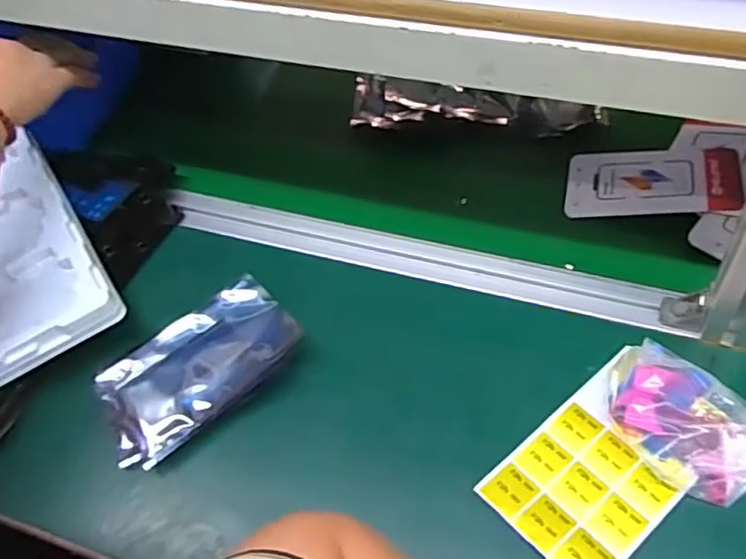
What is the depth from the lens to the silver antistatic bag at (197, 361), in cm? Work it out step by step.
Opposite edges: (116, 459), (296, 321)
True size across the line of sight: about 18.1 cm
Size in pixels = sqrt((296 - 116)^2 + (459 - 321)^2) = 227 px
Focal length: about 610 px
Distance from the camera = focal length * true size / size in pixels = 610 * 18.1 / 227 = 48.6 cm
